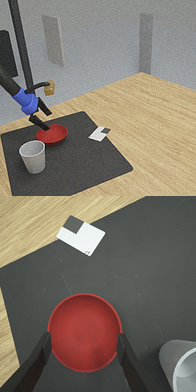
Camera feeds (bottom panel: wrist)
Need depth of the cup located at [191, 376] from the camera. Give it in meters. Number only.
0.189

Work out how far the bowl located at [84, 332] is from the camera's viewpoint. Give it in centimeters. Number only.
21.9

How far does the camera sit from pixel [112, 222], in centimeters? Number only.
24.5

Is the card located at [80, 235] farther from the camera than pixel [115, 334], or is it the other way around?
card located at [80, 235]

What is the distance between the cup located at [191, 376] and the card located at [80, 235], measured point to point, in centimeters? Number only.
29.3

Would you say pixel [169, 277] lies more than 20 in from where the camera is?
No.

